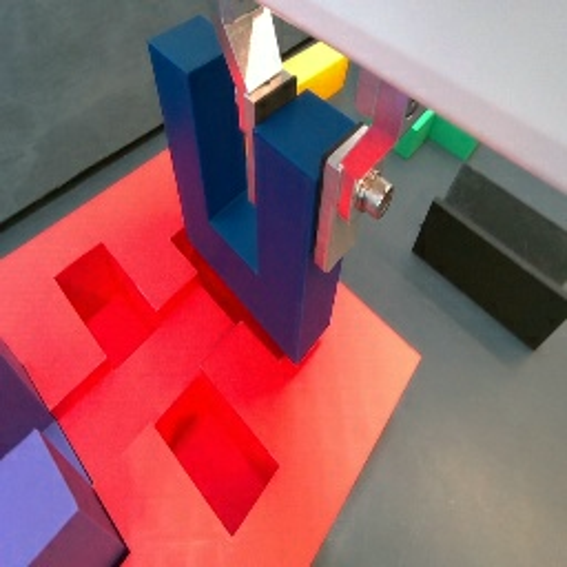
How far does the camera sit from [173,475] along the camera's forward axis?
6.72 inches

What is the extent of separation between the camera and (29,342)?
0.647ft

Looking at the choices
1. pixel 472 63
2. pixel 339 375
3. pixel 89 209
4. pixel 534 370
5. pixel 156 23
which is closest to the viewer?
pixel 472 63

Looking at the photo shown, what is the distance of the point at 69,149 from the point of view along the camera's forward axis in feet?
1.07

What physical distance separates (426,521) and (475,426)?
0.228 feet

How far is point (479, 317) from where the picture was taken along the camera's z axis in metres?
0.30

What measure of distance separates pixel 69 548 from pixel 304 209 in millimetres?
120

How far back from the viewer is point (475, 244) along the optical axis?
28.4 centimetres

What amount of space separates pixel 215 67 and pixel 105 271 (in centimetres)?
14.9

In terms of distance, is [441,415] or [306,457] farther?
[441,415]

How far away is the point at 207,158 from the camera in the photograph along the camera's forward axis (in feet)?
0.58

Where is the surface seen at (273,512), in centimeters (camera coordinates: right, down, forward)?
(-0.2, 8.2, 16.6)

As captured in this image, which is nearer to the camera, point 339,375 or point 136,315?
point 339,375

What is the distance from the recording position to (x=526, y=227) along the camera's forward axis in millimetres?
320

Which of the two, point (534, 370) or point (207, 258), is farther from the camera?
point (534, 370)

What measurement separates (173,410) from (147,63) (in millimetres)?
298

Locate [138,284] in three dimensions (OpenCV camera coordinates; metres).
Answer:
(-0.089, -0.001, 0.221)

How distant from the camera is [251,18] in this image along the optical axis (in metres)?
0.12

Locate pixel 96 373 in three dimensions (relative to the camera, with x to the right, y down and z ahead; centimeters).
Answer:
(-10.2, 3.7, 19.5)

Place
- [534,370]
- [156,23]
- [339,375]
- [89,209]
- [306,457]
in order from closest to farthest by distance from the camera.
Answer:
[306,457], [339,375], [89,209], [534,370], [156,23]

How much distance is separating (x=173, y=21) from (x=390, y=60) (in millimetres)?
392

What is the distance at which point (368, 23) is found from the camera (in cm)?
7.1
